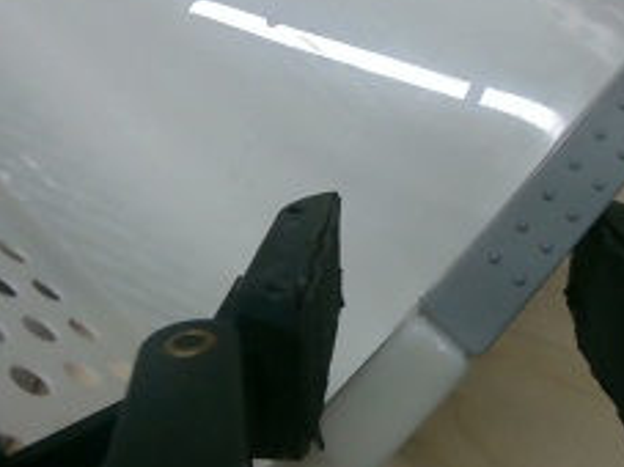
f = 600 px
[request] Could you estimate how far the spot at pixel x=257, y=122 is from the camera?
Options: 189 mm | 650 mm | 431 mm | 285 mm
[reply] 189 mm
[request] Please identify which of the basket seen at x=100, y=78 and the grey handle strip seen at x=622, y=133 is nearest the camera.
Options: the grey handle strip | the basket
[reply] the grey handle strip
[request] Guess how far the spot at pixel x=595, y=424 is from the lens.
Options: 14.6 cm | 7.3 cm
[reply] 14.6 cm
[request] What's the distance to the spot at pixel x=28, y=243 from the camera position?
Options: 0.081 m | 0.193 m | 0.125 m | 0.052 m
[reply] 0.193 m
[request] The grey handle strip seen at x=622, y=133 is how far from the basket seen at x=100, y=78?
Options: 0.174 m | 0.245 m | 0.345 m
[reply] 0.174 m
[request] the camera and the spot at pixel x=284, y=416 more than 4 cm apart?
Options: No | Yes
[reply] Yes
